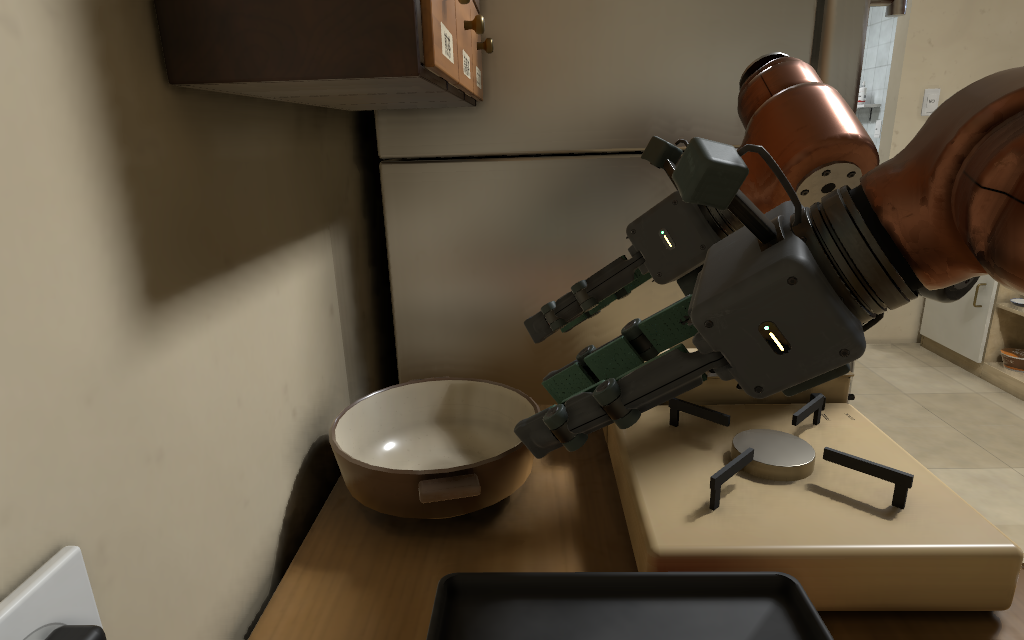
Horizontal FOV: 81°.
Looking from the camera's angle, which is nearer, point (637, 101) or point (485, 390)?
point (485, 390)

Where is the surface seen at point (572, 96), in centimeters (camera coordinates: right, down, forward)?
(7.5, -27.5, 74.1)

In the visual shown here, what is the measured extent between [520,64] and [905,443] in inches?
84.91

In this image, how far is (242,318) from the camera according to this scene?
18.48 inches

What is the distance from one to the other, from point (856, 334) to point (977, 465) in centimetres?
230.0

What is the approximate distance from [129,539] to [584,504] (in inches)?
14.97

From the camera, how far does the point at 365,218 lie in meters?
0.818

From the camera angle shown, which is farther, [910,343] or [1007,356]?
[910,343]

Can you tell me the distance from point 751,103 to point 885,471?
0.307m

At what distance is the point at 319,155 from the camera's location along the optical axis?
0.646 metres

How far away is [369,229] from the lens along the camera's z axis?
0.837 m

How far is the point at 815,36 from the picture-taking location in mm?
724

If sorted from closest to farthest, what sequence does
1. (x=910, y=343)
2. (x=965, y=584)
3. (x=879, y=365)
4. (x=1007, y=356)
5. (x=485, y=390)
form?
(x=965, y=584) < (x=485, y=390) < (x=1007, y=356) < (x=879, y=365) < (x=910, y=343)

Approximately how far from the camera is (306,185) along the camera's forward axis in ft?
1.993

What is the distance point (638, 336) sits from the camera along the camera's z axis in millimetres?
395

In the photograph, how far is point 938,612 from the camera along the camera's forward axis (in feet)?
1.446

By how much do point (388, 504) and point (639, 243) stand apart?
31.2 cm

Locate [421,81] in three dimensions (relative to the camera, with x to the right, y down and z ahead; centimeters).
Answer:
(-6.1, -16.1, 40.7)

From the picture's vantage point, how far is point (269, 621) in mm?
452

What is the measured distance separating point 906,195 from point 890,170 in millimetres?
21

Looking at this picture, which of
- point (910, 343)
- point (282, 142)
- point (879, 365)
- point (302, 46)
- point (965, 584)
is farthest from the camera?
point (910, 343)

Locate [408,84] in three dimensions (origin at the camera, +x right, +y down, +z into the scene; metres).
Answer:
(-0.073, -0.166, 0.425)

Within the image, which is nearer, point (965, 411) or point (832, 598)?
point (832, 598)
